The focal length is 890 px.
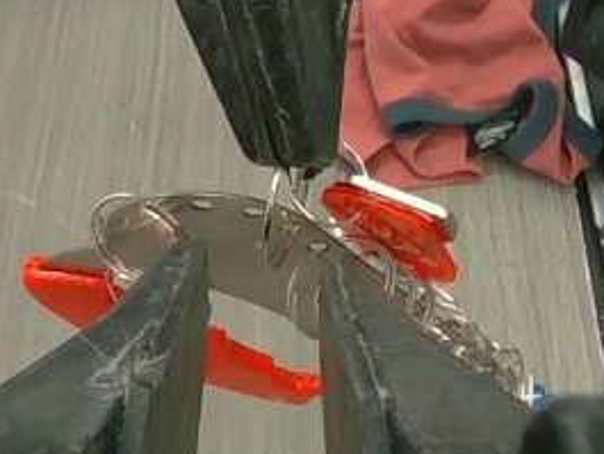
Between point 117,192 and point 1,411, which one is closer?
point 1,411

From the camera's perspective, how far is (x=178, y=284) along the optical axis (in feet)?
0.399

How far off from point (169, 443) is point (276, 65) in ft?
0.186

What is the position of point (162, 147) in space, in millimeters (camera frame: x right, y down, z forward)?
(-102, -58, 647)

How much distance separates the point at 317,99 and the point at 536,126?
43.4 centimetres

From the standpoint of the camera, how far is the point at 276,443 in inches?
20.62

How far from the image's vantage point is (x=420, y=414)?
0.081 meters

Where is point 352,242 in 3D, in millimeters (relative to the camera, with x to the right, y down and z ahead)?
(9, 3, 163)

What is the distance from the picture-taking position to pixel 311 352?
546mm

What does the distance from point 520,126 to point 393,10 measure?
112mm

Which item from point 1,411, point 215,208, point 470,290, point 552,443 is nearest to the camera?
point 552,443

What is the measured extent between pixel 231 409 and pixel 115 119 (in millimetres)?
250

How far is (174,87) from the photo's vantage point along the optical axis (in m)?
0.670

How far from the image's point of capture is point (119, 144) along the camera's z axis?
657 millimetres

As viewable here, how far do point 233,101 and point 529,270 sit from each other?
430 millimetres

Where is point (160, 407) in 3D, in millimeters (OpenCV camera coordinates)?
(-15, 19, 94)

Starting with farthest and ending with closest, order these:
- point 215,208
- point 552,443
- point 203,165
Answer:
point 203,165 → point 215,208 → point 552,443

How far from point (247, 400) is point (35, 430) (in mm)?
474

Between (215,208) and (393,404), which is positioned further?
(215,208)

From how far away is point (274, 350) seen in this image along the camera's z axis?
1.805 ft

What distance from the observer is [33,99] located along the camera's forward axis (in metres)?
0.700

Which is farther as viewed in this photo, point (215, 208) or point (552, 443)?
point (215, 208)

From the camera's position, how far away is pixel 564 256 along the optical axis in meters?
0.539
